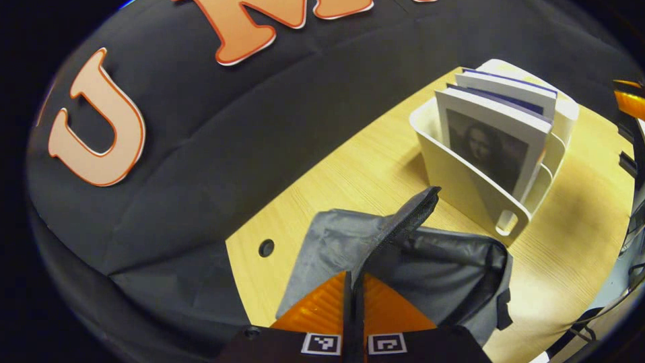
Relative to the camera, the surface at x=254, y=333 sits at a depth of 6.5 centimeters.
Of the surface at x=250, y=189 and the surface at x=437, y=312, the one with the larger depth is the surface at x=250, y=189.
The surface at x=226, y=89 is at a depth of 35.7 centimeters.
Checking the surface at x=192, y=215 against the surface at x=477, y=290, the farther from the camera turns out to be the surface at x=192, y=215.
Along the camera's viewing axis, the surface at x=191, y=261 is 57.1 centimeters out.
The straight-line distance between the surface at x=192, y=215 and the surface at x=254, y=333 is 54.4 centimeters.
